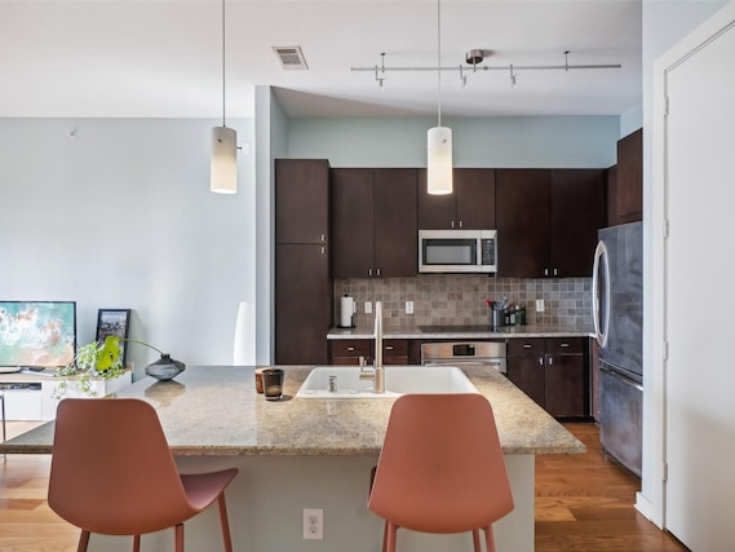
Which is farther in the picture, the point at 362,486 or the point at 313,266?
the point at 313,266

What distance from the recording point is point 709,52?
2.04m

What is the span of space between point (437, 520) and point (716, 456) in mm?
1456

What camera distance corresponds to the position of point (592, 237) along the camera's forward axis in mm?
4272

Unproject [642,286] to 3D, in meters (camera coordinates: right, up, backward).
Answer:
(1.59, -0.06, -2.71)

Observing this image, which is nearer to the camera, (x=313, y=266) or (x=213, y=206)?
(x=313, y=266)

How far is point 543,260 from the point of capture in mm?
4299

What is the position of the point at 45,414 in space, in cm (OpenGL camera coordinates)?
(-290, -125, -438)

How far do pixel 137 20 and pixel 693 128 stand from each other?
3.06 metres

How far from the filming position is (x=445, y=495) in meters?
1.32

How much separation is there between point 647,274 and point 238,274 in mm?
3495

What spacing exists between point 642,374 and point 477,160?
2.52m

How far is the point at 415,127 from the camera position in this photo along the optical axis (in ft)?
14.9

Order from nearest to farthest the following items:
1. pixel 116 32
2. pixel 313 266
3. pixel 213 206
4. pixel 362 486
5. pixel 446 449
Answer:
pixel 446 449 < pixel 362 486 < pixel 116 32 < pixel 313 266 < pixel 213 206

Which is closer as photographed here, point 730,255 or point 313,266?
point 730,255

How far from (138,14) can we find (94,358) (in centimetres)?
199

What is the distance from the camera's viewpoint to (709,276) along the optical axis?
80.2 inches

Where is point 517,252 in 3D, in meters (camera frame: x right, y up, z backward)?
(1.37, 0.21, -4.30)

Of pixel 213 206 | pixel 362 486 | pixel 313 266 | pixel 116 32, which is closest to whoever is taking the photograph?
pixel 362 486

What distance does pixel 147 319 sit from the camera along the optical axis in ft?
15.4

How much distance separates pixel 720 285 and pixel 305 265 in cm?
279

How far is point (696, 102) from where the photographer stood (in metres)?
2.13

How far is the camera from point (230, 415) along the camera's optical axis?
5.63ft
